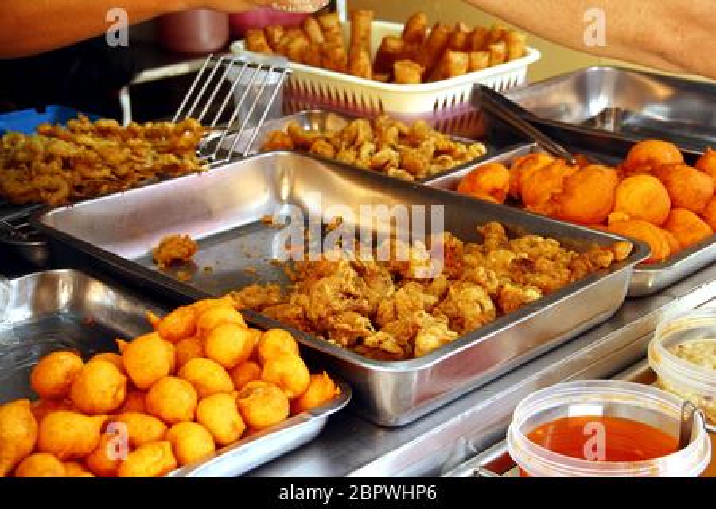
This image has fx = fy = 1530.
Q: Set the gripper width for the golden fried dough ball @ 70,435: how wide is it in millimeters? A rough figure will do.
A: 39 mm, roughly.
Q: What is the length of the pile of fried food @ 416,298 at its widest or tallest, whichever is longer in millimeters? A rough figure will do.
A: Probably 284 mm.
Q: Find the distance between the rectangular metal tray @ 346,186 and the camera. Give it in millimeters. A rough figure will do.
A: 1395 mm or so.
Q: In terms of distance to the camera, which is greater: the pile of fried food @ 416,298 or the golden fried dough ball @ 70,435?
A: Farther: the pile of fried food
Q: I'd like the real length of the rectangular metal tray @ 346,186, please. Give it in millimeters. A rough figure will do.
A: It measures roughly 486 mm.
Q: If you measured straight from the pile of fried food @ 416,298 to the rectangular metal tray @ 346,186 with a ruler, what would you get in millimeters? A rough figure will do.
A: Looks like 321 mm.
